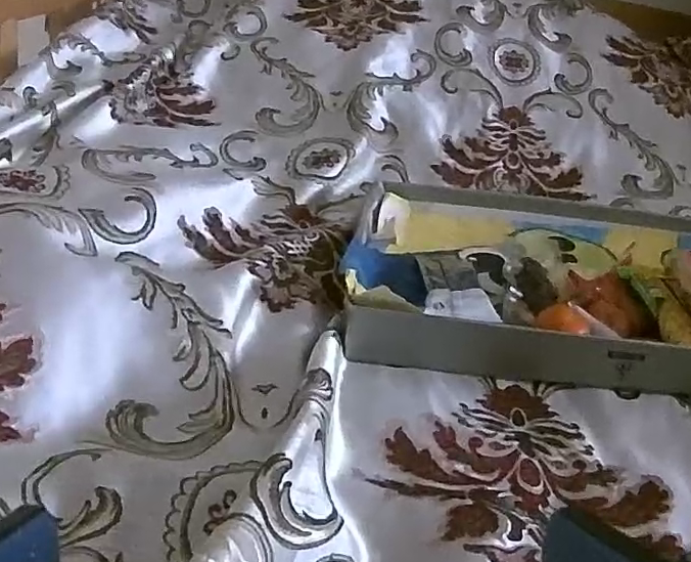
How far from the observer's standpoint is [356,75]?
80.7cm

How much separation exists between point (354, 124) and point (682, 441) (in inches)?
18.41

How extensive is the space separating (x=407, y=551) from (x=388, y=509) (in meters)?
0.026

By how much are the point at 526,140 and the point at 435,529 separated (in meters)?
0.578

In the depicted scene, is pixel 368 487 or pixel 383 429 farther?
pixel 383 429

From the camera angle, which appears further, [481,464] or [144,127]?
[144,127]

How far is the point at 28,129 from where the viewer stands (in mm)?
578

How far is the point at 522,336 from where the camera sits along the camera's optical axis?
437mm

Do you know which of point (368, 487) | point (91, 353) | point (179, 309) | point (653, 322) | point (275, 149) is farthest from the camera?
point (275, 149)

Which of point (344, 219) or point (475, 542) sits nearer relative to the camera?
point (475, 542)

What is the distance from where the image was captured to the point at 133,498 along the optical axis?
0.937 ft

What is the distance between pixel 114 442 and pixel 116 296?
9.1cm

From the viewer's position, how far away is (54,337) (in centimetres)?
35.7

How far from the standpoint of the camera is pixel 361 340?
1.468 ft

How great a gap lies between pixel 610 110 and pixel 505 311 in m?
0.467

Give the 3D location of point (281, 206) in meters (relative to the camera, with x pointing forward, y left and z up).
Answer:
(0.641, 0.054, 0.063)

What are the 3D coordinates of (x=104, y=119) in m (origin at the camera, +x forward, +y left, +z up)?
(0.633, 0.209, 0.144)

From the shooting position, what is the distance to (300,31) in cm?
86.3

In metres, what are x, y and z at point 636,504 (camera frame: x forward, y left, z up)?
(0.358, -0.151, -0.112)

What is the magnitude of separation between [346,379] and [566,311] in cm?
14.9

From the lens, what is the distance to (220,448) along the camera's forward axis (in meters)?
0.346

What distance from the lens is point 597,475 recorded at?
378 millimetres

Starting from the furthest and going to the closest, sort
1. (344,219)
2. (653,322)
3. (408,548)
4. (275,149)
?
(275,149) > (344,219) > (653,322) > (408,548)
